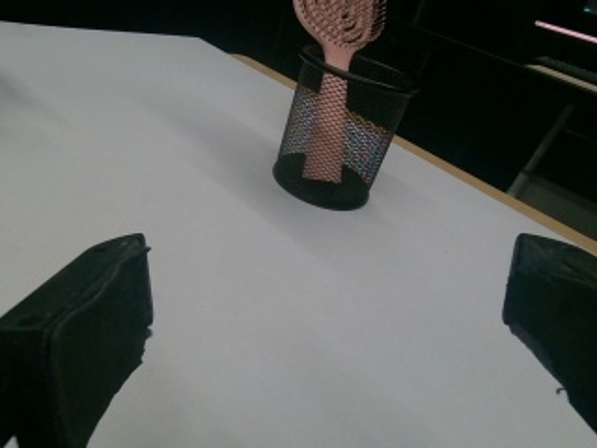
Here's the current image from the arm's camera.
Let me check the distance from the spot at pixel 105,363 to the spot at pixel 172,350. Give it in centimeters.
11.1 cm.

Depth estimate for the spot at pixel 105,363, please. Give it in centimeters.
6.8 cm.

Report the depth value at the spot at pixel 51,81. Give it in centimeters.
36.1 cm.

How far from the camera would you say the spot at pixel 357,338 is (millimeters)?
208 mm.

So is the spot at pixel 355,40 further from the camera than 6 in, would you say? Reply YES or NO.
YES.

